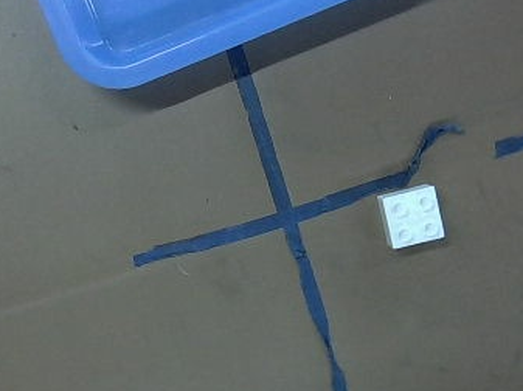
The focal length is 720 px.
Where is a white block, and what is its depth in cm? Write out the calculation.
Position in the image: (412, 213)
Opposite edges: (384, 223), (438, 210)
Apparent size = sqrt((438 - 384)**2 + (223 - 210)**2) = 56 px
Physical size ~ 3.3 cm
Distance = focal length * physical size / apparent size = 720 * 3.3 / 56 = 42.4 cm
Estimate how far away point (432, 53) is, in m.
0.44
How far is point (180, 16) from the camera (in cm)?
44.3
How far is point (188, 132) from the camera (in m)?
0.45
